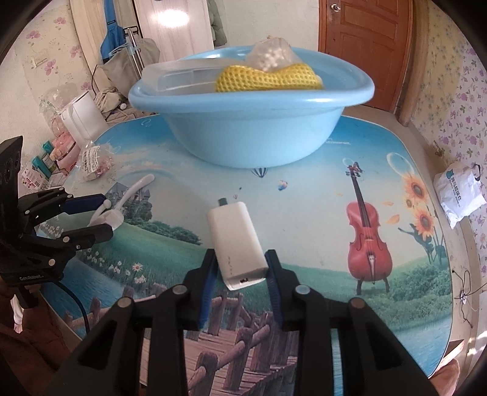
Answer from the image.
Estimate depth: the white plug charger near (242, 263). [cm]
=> 10.9 centimetres
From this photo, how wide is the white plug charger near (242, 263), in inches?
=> 1.2 inches
